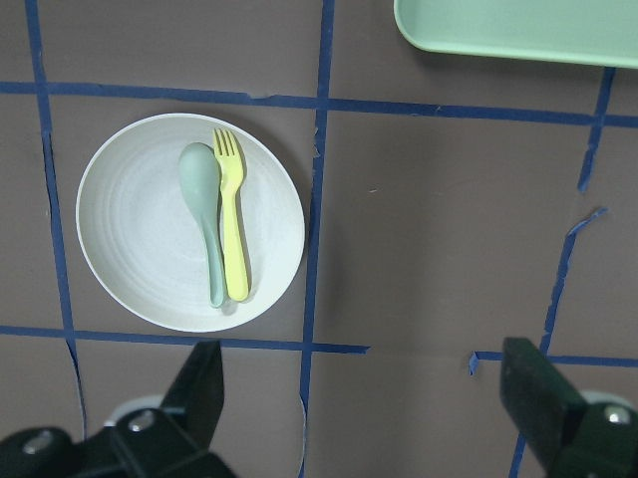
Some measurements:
**Question:** Is the fork at (234, 229) located at a straight-line distance greater than 600 mm from the gripper's fingertips?
**Answer:** Nope.

**Question:** If the gripper moves 500 mm straight forward, do its fingertips overshoot the position level with the spoon at (204, 204)?
**Answer:** Yep.

**Question:** What direction should the gripper shift laterally to get closer to the spoon at (204, 204)?
**Answer:** Left.

